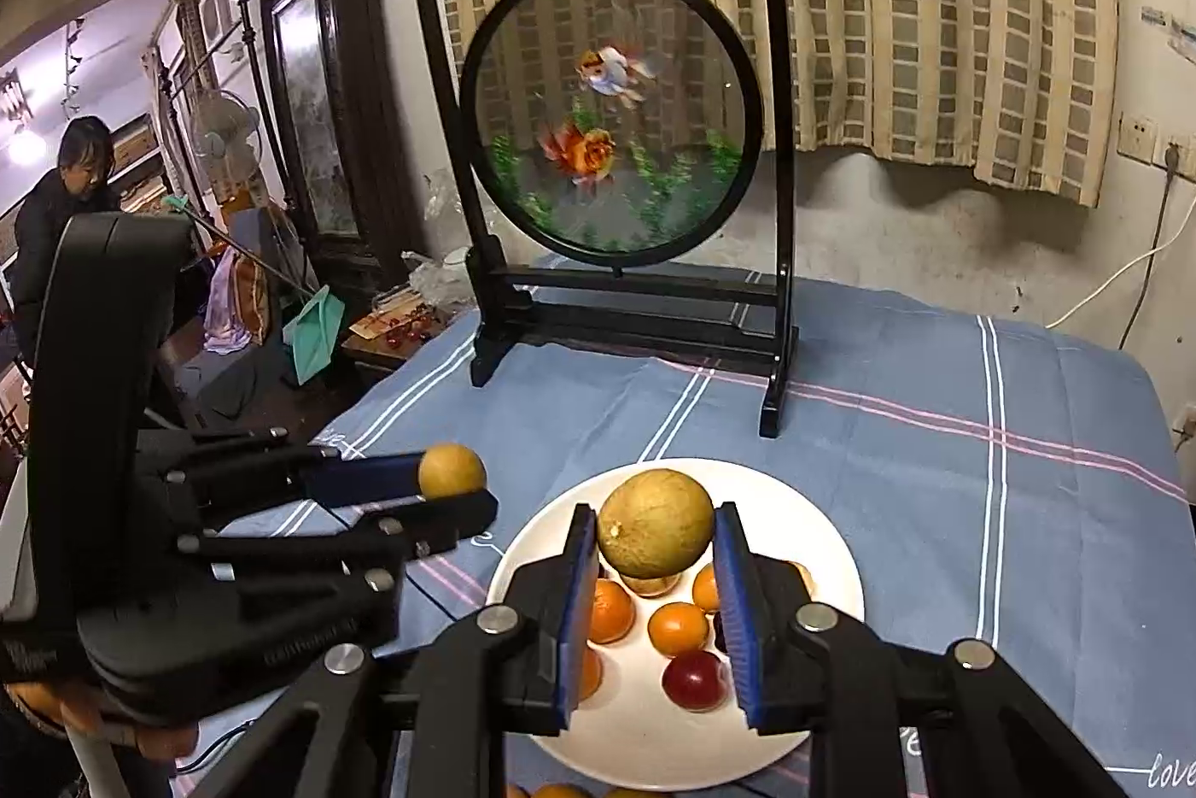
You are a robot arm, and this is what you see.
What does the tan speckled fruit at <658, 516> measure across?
0.025 m
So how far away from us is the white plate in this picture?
0.276 m
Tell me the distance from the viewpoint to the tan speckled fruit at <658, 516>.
0.109 m
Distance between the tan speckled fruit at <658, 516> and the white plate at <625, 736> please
0.255 m
